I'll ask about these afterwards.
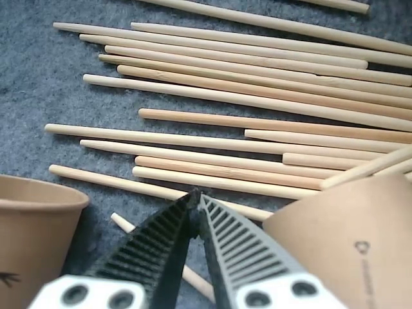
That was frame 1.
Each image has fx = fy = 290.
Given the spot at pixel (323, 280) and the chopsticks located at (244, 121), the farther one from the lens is the chopsticks located at (244, 121).
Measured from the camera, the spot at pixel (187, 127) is sixteen centimetres away.
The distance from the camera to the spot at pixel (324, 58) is fifteen centimetres.
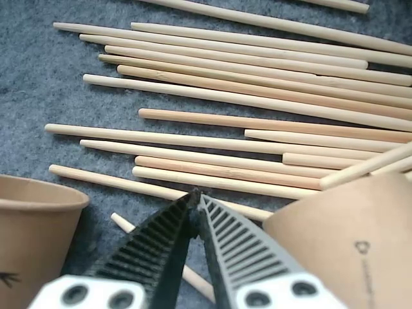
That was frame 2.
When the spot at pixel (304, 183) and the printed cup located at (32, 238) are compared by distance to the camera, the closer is the printed cup located at (32, 238).
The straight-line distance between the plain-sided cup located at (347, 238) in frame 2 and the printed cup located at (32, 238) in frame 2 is eleven centimetres.
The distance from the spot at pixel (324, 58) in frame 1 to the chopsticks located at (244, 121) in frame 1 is five centimetres.
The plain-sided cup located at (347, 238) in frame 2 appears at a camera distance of eight centimetres.
